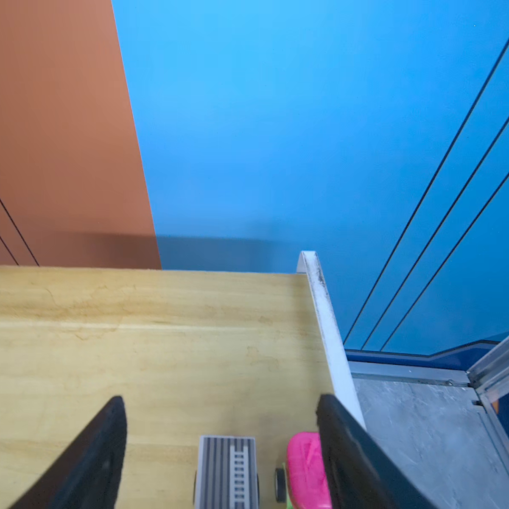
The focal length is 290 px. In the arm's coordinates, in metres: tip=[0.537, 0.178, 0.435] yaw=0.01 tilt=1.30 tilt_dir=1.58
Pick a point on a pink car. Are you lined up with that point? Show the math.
Pink car: pixel (304, 467)
Spot straight below the gripper: (218, 452)
Gap right in the image ~ 0.037 m
Gap up in the image ~ -0.005 m
Image right, in the arm's axes = (cos(yaw), sin(yaw)) = (cos(0.01), sin(0.01)) = (1.000, 0.010)
Image up, in the arm's axes = (-sin(yaw), cos(yaw)) = (-0.010, 1.000)
Move = gap right * image right + gap up * image up = 0.037 * (1.000, 0.010) + (-0.005) * (-0.010, 1.000) = (0.037, -0.005) m
Target = tip + move = (0.537, 0.178) + (0.037, -0.005) = (0.574, 0.173) m
Distance to move = sqrt(0.037**2 + (-0.005)**2) = 0.037 m
Lined up (within 0.02 m)? 0.037 >= 0.02, so no
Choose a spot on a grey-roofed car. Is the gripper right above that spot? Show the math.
Grey-roofed car: pixel (228, 471)
Spot straight below the gripper: (218, 452)
Gap right in the image ~ 0.004 m
Gap up in the image ~ -0.006 m
Image right, in the arm's axes = (cos(yaw), sin(yaw)) = (cos(0.01), sin(0.01)) = (1.000, 0.010)
Image up, in the arm's axes = (-sin(yaw), cos(yaw)) = (-0.010, 1.000)
Move = gap right * image right + gap up * image up = 0.004 * (1.000, 0.010) + (-0.006) * (-0.010, 1.000) = (0.004, -0.006) m
Target = tip + move = (0.537, 0.178) + (0.004, -0.006) = (0.541, 0.172) m
Distance to move = sqrt(0.004**2 + (-0.006)**2) = 0.007 m
Lined up (within 0.02 m)? 0.007 < 0.02, so yes
